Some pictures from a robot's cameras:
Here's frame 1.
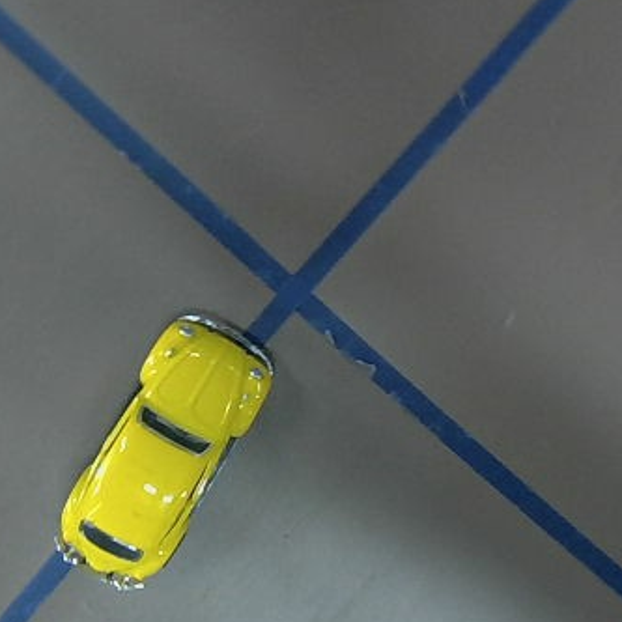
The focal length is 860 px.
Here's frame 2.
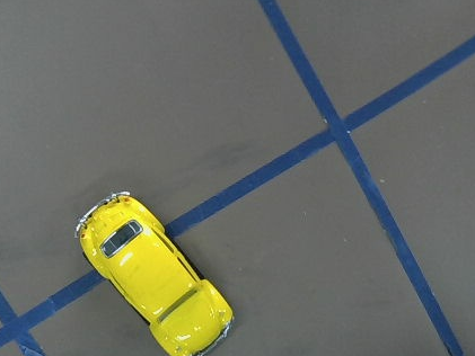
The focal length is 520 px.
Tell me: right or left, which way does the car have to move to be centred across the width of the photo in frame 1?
right
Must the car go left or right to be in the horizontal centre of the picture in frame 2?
right
